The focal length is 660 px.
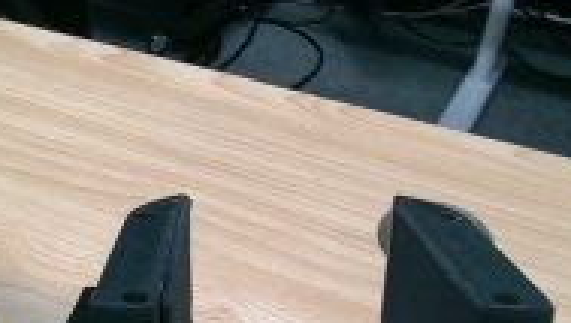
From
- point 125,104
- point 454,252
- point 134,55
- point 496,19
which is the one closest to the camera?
point 454,252

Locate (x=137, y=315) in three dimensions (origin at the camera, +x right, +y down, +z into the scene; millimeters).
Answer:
(-17, 18, 72)

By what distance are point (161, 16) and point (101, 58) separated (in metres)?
1.199

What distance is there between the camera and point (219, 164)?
324 mm

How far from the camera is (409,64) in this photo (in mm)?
1695

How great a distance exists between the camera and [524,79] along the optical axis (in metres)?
1.665

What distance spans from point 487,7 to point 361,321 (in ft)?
5.826

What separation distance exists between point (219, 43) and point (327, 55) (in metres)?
0.281

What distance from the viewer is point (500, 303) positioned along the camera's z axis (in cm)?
7.7

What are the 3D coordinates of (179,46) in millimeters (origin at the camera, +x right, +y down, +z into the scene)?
(-270, -288, 1681)

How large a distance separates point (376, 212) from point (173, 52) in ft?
4.720

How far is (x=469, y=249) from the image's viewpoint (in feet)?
0.296

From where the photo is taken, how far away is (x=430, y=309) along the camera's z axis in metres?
0.089

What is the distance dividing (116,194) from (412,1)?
1.753 metres

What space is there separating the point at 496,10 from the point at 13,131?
1315 mm

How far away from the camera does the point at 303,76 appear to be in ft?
5.366

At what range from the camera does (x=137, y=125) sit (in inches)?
13.78

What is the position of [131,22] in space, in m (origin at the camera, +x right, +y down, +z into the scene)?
(-0.372, -0.332, 1.594)

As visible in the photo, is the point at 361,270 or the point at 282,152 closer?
the point at 361,270

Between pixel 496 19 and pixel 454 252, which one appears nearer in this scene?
pixel 454 252

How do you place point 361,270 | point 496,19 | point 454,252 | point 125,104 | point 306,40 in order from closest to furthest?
point 454,252 < point 361,270 < point 125,104 < point 496,19 < point 306,40

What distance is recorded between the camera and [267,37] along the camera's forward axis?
1780 mm
